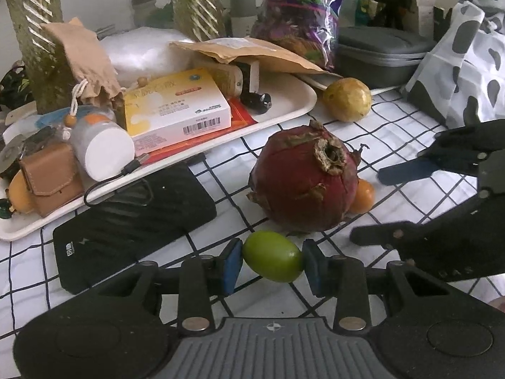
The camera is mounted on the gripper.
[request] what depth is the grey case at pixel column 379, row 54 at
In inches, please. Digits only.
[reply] 12.2
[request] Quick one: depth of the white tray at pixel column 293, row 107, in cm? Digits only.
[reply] 31.5
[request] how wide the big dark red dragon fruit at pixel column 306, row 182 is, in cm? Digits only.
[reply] 7.1
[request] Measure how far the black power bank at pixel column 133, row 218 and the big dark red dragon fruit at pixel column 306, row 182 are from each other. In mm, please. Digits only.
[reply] 141
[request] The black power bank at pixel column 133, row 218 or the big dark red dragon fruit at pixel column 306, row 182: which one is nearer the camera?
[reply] big dark red dragon fruit
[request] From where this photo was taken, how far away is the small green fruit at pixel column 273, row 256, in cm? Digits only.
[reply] 13.8
